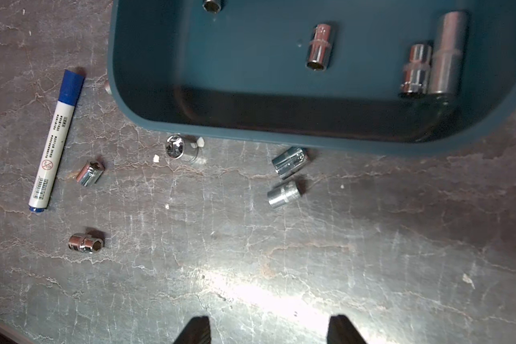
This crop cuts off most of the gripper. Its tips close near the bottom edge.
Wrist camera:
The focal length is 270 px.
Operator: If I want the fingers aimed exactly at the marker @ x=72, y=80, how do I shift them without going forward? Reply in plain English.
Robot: 7.9in to the left and 1.9in up in the tool frame.
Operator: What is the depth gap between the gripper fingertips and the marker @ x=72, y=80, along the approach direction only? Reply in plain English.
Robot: About 9.0in.
